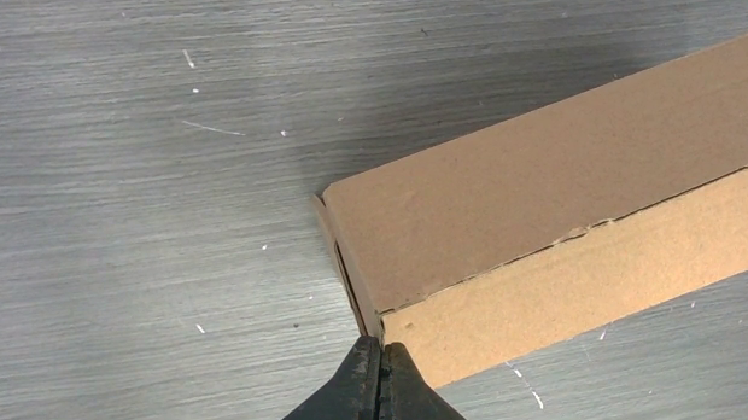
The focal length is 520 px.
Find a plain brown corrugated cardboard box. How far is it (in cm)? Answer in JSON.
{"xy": [661, 182], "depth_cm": 16.3}
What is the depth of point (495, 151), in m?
0.172
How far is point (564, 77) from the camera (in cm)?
34.6
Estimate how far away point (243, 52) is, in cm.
30.8
